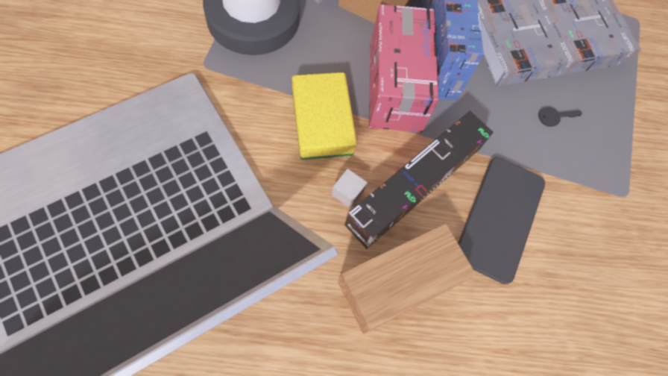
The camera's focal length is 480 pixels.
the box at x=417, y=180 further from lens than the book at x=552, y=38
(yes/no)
no
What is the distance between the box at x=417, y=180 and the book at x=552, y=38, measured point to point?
around 29.6 cm
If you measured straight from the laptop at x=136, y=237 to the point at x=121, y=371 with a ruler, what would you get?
around 21.6 cm
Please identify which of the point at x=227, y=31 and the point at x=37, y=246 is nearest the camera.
the point at x=37, y=246
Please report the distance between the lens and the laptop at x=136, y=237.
around 51.2 cm
